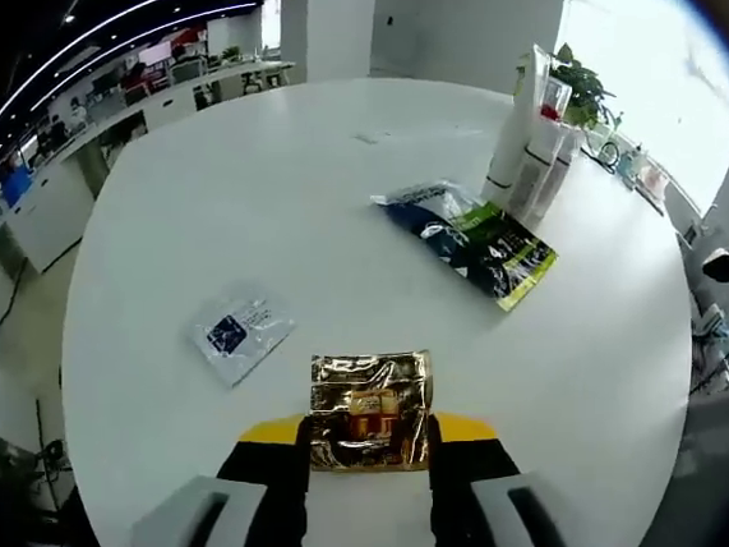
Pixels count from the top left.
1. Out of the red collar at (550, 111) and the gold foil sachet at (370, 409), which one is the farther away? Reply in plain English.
Looking at the red collar at (550, 111) and the gold foil sachet at (370, 409), the one further back is the red collar.
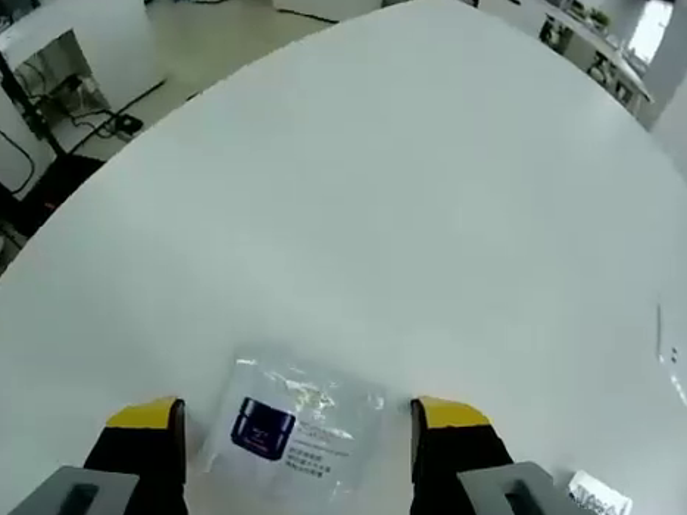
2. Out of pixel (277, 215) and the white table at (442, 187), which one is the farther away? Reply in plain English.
Looking at pixel (277, 215) and the white table at (442, 187), the one further back is the white table at (442, 187).
